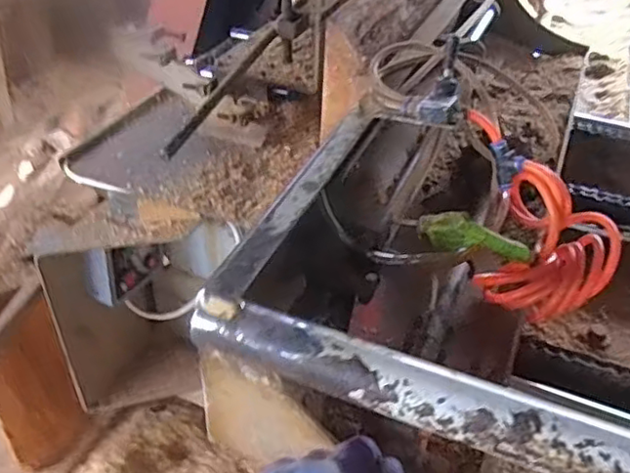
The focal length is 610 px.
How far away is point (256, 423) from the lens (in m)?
0.575

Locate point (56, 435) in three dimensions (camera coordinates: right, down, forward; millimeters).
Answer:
(-579, 444, 1353)

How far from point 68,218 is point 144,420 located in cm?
52.2

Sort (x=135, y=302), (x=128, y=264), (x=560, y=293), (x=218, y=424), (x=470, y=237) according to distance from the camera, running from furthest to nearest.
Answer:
(x=135, y=302) > (x=128, y=264) > (x=560, y=293) > (x=470, y=237) > (x=218, y=424)

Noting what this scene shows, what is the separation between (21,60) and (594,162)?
89.14 inches

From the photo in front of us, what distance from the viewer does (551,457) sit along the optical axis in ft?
1.371

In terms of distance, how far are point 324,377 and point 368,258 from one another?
205mm

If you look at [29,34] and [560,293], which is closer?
[560,293]

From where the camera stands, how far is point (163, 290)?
1242 mm

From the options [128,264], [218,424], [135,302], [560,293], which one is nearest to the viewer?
[218,424]

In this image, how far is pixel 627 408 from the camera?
0.716 meters

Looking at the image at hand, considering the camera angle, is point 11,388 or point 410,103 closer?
point 410,103

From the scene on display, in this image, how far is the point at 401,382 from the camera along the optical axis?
45.0 cm

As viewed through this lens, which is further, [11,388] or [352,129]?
[11,388]

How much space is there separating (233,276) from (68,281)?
0.609 metres

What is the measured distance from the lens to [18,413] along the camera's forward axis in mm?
1272

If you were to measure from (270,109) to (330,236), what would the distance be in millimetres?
592

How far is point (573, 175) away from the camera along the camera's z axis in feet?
3.897

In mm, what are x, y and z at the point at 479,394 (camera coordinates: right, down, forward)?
(118, 113, 440)

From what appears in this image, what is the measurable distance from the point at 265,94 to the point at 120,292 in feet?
1.491

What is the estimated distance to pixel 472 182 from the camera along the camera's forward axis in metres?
1.037

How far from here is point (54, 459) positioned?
1373 mm

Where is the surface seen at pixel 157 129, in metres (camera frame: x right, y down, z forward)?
(-0.285, -0.194, 1.100)
